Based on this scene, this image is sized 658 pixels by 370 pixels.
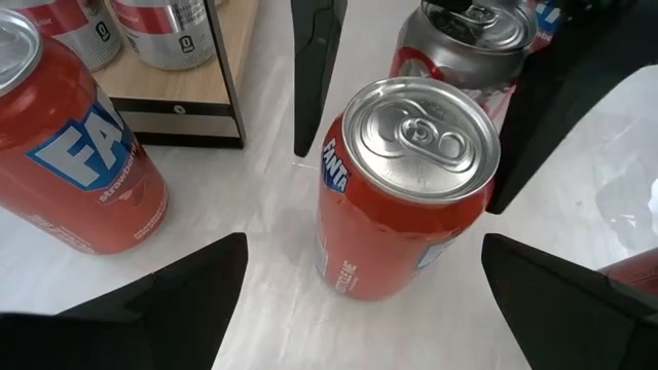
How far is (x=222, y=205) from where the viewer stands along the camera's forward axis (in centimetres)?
22.8

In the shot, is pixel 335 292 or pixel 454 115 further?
pixel 335 292

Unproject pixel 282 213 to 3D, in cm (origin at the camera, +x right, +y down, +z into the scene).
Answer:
(-3.4, 1.7, 22.9)

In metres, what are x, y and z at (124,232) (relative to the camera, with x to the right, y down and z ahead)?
(-0.116, 0.025, 0.185)

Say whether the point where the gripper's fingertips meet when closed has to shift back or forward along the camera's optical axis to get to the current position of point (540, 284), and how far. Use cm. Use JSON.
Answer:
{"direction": "back", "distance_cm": 3.0}

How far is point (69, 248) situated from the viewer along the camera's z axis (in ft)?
0.67

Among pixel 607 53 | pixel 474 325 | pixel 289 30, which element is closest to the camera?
pixel 607 53

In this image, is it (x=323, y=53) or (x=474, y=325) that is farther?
(x=474, y=325)

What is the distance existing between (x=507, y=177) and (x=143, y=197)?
0.18 m

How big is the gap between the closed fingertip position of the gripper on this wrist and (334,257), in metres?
0.05

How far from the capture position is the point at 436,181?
104 mm

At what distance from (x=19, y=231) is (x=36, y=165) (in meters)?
0.12

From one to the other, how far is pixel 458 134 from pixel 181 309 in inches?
3.81

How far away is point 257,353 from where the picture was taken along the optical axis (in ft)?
0.60

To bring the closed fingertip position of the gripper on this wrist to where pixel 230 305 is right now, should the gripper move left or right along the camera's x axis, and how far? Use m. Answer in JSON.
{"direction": "left", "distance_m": 0.039}

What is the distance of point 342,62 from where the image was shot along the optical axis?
1.020 feet

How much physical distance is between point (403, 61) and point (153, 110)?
0.16 meters

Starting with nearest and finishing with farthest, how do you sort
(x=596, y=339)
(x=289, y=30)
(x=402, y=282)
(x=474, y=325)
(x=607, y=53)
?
(x=596, y=339) < (x=607, y=53) < (x=402, y=282) < (x=474, y=325) < (x=289, y=30)

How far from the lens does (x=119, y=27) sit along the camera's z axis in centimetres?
22.2

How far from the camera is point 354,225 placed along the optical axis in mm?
120

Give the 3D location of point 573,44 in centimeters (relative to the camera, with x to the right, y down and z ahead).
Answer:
(8.6, -5.2, 11.8)

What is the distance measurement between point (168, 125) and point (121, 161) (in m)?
0.08

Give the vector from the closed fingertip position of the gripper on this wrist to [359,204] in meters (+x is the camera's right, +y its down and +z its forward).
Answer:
(-0.001, -0.014, 0.001)

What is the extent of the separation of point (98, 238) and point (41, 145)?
7.3cm

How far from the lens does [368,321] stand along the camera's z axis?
0.648 feet

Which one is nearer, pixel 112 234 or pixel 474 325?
pixel 112 234

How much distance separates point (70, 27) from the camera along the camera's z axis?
19.0 cm
